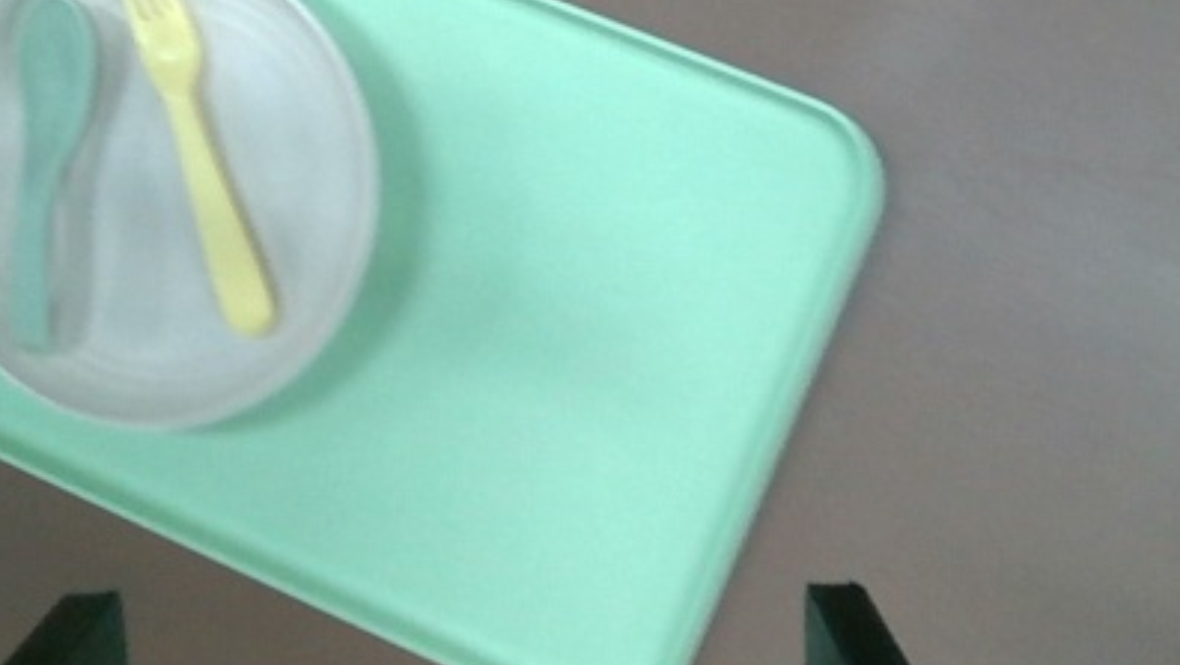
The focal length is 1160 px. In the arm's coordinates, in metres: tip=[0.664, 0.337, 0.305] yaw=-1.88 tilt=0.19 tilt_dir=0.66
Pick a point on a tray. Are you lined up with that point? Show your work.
Tray: at (567, 365)
Where the gripper would land: (628, 329)
Gap right in the image ≈ -0.024 m
Gap up in the image ≈ -0.015 m
Image right, in the arm's axes = (cos(yaw), sin(yaw)) = (cos(-1.88), sin(-1.88)) = (-0.304, -0.953)
Image up, in the arm's axes = (-sin(yaw), cos(yaw)) = (0.953, -0.304)
Move = gap right * image right + gap up * image up = -0.024 * (-0.304, -0.953) + (-0.015) * (0.953, -0.304) = (-0.007, 0.027) m
Goal = tip + move = (0.664, 0.337) + (-0.007, 0.027) = (0.657, 0.364) m
Length of the move = sqrt((-0.007)^2 + 0.027^2) = 0.028 m
Lined up (within 0.02 m)? 0.028 >= 0.02, so no
